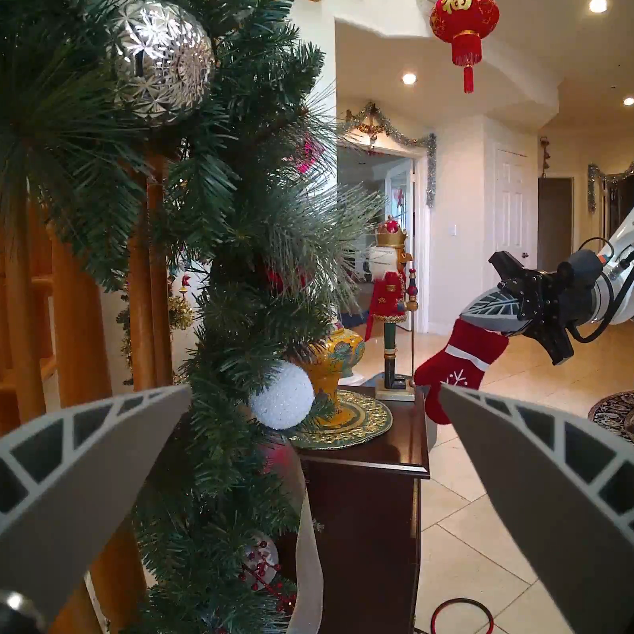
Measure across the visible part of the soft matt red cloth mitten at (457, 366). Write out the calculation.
Physical size ≈ 11.0 cm
Edge pixels: (425, 407), (487, 330)
Size in the image = sqrt((487 - 425)^2 + (407 - 330)^2) = 99 px
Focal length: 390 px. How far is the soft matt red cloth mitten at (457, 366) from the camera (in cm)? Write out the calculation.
Depth = focal length * physical size / size in the image = 390 * 11.0 / 99 = 43.3 cm
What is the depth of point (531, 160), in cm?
404.5
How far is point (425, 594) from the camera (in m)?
1.007
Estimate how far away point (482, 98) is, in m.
3.275
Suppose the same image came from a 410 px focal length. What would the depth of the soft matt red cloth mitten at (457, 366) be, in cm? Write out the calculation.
Depth = focal length * physical size / size in the image = 410 * 11.0 / 99 = 45.6 cm
